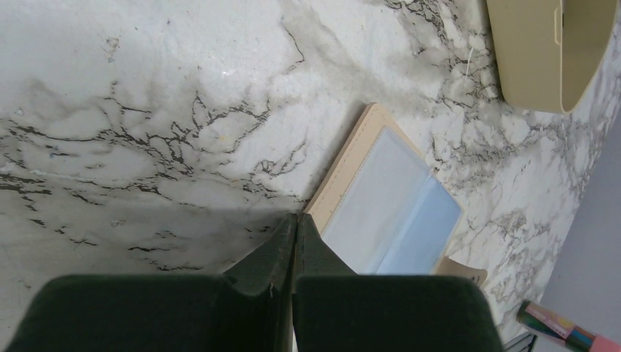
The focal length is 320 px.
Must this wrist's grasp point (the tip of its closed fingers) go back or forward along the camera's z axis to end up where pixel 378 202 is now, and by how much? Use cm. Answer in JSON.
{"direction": "forward", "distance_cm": 4.0}

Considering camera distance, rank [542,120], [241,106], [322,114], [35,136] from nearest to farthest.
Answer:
[35,136]
[241,106]
[322,114]
[542,120]

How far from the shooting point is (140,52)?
96 millimetres

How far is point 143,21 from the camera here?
0.309 ft

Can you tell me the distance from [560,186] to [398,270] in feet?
1.31

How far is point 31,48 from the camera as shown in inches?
3.18

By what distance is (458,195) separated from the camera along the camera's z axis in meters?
0.26

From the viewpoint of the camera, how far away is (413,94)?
0.18 metres

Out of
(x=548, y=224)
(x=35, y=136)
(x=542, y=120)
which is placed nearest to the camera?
(x=35, y=136)

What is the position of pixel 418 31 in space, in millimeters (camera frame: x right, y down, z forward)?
(58, -81, 173)

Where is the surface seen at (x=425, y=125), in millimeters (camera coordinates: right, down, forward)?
(72, -35, 202)

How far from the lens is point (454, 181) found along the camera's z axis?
0.25 m

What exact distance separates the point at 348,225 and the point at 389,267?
0.06 meters

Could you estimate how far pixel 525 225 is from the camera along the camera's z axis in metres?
0.41

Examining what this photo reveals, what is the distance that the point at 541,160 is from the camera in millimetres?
377

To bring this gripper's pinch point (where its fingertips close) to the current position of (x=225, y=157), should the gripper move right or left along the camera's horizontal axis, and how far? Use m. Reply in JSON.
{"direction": "left", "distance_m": 0.027}

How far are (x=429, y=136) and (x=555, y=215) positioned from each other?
0.43 metres

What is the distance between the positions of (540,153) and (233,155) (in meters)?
0.38

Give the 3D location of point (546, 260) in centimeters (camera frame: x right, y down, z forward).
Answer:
(41.1, 14.3, 55.3)

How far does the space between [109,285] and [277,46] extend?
11.0 cm

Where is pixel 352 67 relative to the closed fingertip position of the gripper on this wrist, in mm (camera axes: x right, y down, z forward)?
(26, -72, 1)

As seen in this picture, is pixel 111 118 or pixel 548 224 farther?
pixel 548 224

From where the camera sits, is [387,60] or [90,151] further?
[387,60]

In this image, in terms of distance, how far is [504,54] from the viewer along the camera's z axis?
8.55 inches

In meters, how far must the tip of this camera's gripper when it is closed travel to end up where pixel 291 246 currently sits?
0.05

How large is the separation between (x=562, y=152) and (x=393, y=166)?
1.233ft

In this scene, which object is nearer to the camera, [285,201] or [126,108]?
[126,108]
